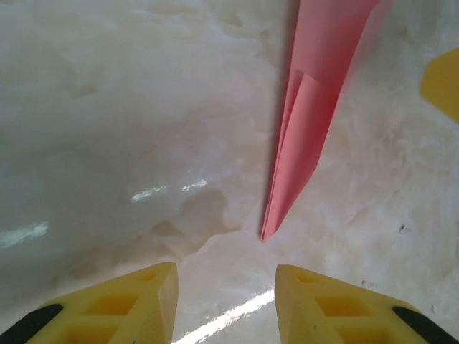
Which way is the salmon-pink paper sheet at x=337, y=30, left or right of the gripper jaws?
right
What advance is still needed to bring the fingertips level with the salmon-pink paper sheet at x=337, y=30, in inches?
5.6
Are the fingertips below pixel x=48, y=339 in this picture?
no
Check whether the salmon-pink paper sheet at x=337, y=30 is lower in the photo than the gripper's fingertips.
no
